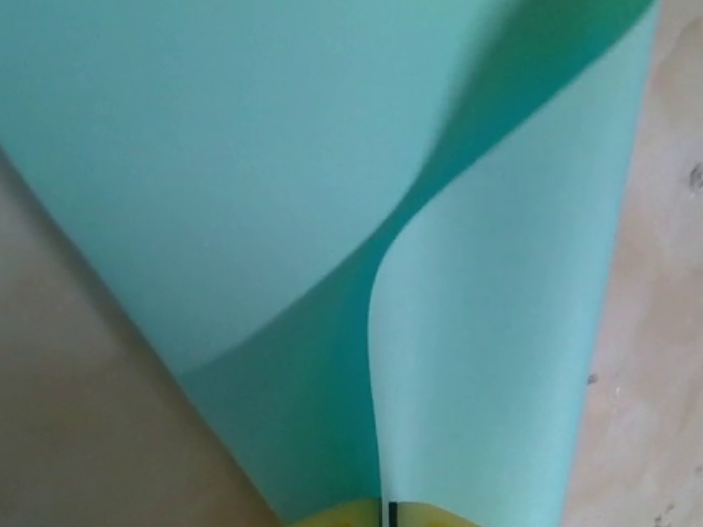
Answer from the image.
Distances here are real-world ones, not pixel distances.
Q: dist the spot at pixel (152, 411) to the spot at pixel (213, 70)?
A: 4.0 cm.
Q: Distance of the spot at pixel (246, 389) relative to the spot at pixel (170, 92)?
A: 3.7 cm.
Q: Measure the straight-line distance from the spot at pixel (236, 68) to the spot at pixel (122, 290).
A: 2.8 cm.
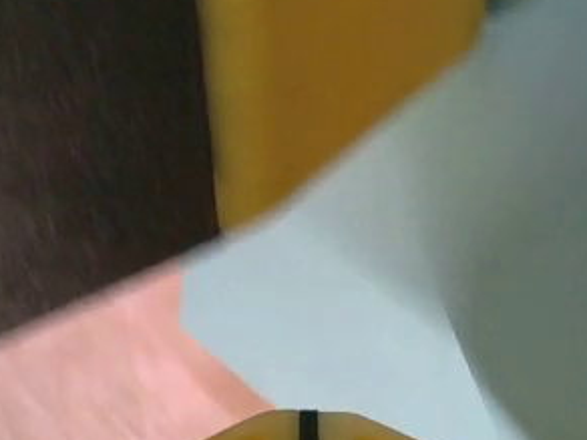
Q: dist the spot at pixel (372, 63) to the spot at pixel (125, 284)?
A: 2.9 cm.
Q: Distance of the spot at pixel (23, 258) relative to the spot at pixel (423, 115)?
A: 5.5 cm.
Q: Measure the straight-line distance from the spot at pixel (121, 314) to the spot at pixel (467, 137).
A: 9.9 cm.
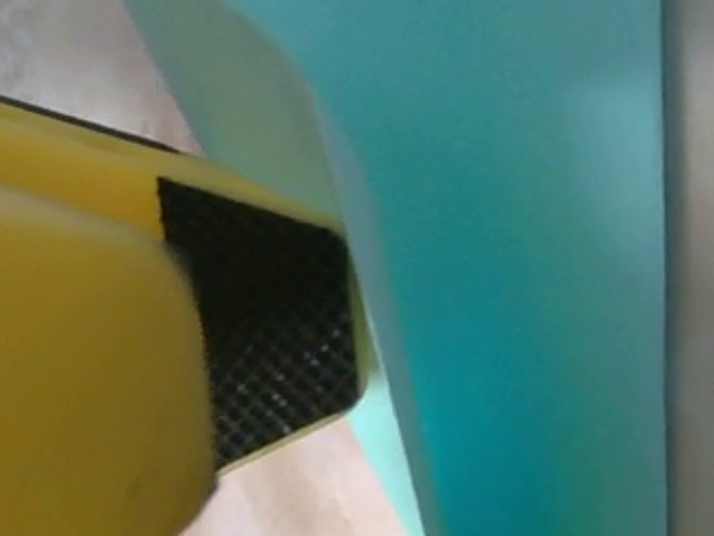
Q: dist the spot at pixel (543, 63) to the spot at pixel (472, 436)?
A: 4.0 cm.
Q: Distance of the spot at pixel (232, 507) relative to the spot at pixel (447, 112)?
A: 9.1 cm.
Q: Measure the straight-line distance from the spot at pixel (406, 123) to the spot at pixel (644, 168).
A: 3.3 cm.
